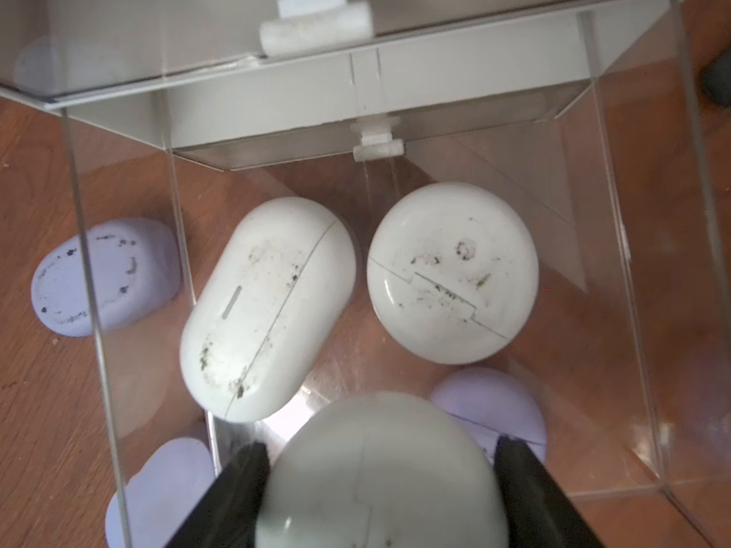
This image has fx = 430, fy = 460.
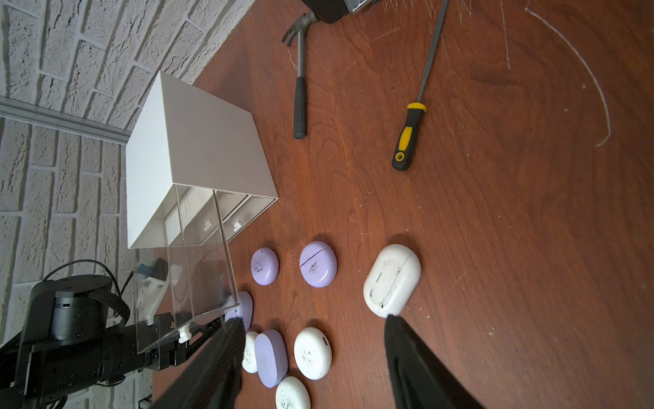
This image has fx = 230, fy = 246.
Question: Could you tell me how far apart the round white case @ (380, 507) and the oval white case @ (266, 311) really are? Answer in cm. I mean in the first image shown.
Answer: 6.2

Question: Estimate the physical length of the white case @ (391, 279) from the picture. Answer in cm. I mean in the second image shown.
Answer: 6.5

